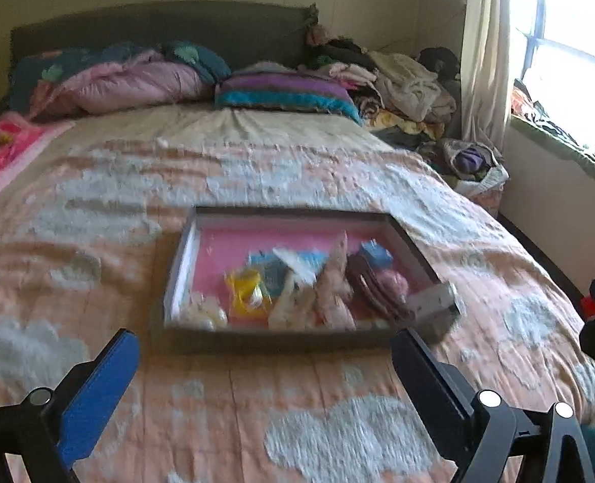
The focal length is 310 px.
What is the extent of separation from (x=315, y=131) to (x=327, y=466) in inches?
37.78

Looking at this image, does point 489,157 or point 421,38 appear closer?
point 489,157

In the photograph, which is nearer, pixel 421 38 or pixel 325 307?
pixel 325 307

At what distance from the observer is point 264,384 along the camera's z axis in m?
0.249

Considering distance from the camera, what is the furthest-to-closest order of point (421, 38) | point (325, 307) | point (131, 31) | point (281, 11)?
1. point (421, 38)
2. point (281, 11)
3. point (131, 31)
4. point (325, 307)

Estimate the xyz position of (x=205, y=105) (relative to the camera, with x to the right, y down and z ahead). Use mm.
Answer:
(-367, -564, 1163)

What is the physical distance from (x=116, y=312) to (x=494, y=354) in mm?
436

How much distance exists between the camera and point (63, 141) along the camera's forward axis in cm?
74.2

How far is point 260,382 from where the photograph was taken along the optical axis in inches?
9.86

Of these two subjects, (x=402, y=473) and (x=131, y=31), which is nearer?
(x=402, y=473)

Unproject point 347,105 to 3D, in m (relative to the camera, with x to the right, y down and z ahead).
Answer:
(0.231, -0.591, 1.266)

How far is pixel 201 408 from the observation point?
21.9 cm

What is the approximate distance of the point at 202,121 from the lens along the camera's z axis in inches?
36.96

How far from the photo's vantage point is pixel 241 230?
44.2 centimetres

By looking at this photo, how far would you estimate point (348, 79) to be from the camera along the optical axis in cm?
154.7

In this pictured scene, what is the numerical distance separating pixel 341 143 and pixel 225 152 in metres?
0.392

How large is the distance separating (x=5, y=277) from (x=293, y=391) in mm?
384

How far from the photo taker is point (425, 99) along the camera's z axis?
1.585m

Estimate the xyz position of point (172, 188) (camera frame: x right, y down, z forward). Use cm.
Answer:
(-22.0, -9.5, 51.6)

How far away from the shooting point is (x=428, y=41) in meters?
1.867

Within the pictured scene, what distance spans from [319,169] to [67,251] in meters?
0.535

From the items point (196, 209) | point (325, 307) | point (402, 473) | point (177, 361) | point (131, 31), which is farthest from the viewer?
point (131, 31)

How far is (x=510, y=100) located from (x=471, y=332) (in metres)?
1.810
